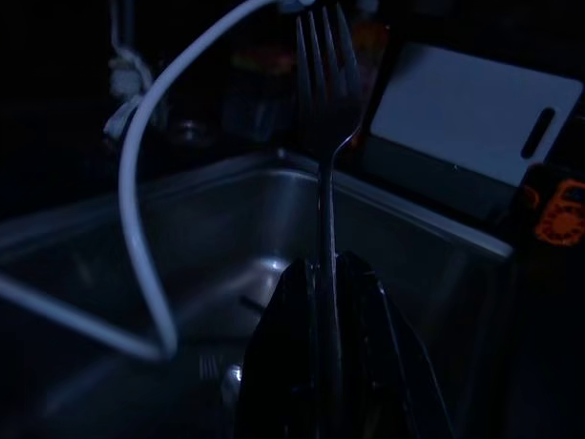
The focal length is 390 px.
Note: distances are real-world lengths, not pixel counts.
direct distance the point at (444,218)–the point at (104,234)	42.5 centimeters
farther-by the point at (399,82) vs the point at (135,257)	44.0 centimeters
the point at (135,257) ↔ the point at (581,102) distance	66.8 centimeters
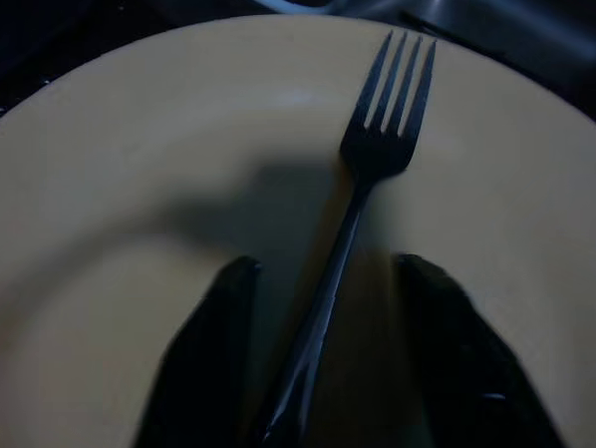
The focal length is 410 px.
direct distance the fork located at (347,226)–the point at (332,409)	4.7 centimeters
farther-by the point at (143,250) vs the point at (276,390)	2.3 centimeters
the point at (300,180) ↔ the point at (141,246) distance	5.0 centimeters
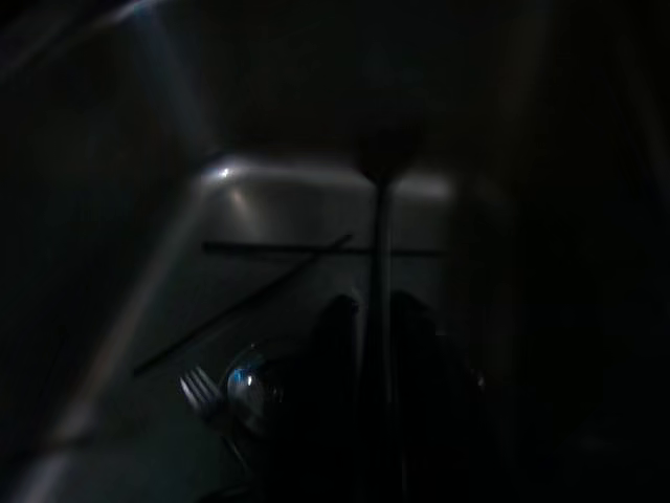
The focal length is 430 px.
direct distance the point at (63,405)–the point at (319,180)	27.8 centimeters
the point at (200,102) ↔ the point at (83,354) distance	22.8 centimeters
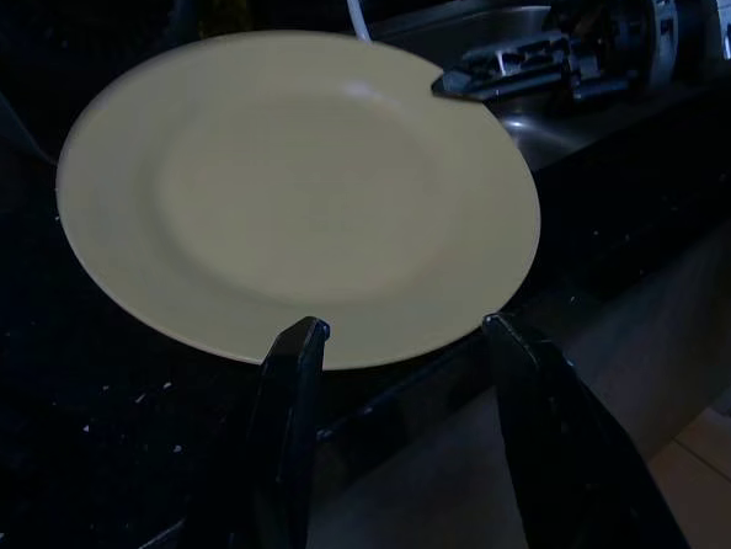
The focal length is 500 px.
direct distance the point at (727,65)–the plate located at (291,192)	24.0 centimeters
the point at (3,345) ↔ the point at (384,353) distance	16.6 centimeters
